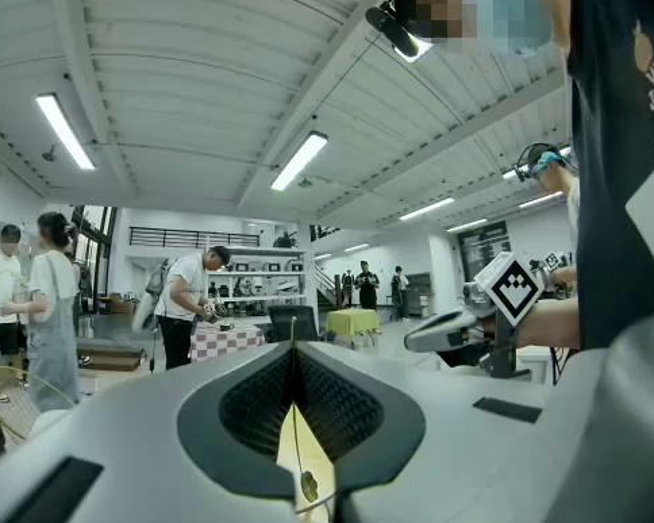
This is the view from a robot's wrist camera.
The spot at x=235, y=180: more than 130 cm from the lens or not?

yep

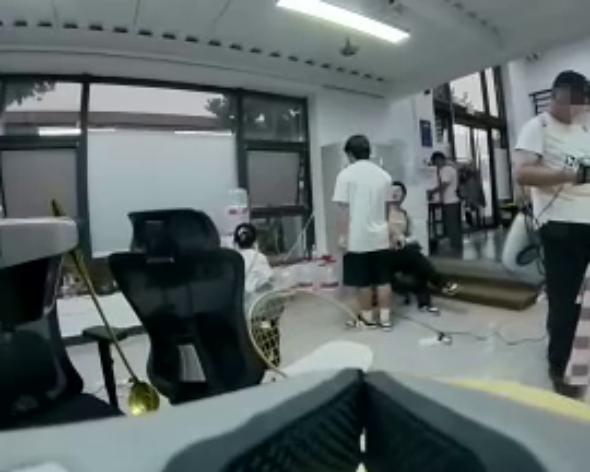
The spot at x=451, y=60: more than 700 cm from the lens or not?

nope

